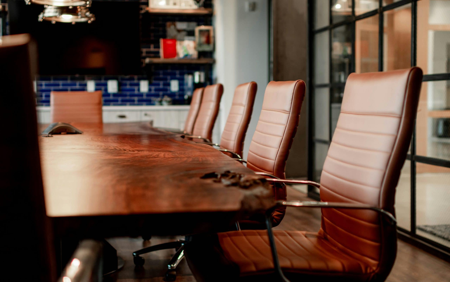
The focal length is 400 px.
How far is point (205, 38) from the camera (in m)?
5.852
